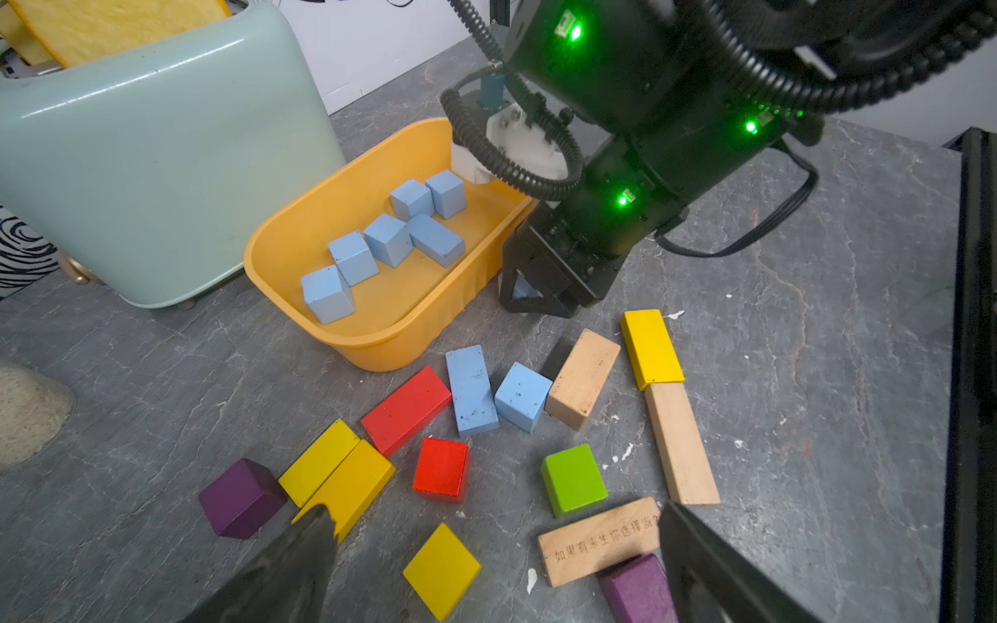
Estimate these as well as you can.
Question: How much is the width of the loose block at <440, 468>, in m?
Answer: 0.032 m.

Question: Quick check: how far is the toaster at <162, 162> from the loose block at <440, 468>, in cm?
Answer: 27.8 cm.

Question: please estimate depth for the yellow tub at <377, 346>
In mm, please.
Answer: 231 mm.

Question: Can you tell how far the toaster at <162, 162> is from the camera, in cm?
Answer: 24.5 cm.

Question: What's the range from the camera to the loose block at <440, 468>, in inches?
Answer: 8.4 in.

